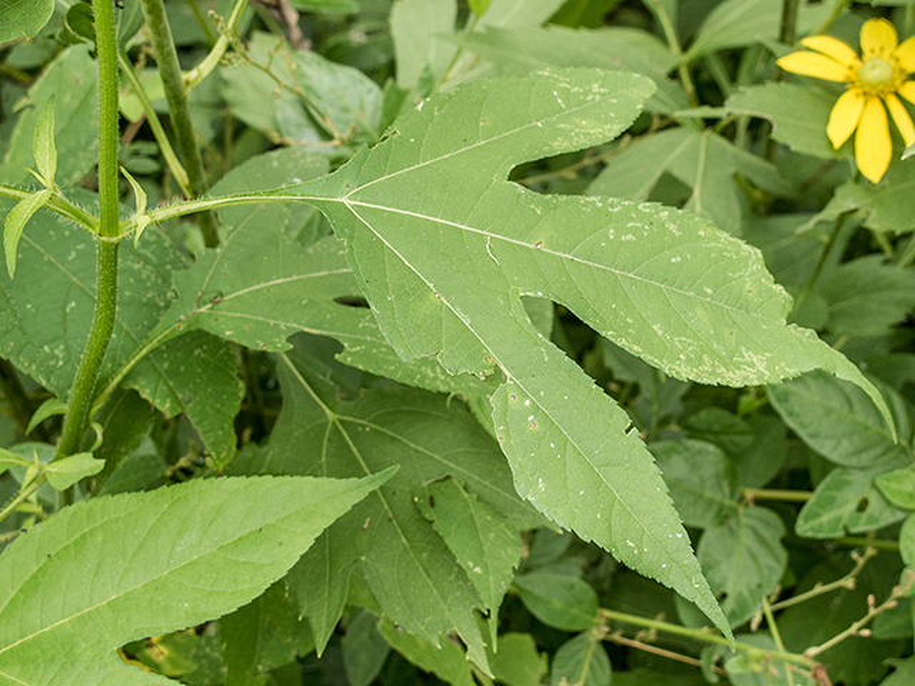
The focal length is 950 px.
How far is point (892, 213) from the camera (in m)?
0.28
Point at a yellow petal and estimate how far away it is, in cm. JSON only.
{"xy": [872, 140], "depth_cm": 28.5}
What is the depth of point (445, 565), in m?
0.24
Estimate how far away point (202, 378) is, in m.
0.25
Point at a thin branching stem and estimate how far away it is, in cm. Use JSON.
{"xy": [705, 636], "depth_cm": 29.5}
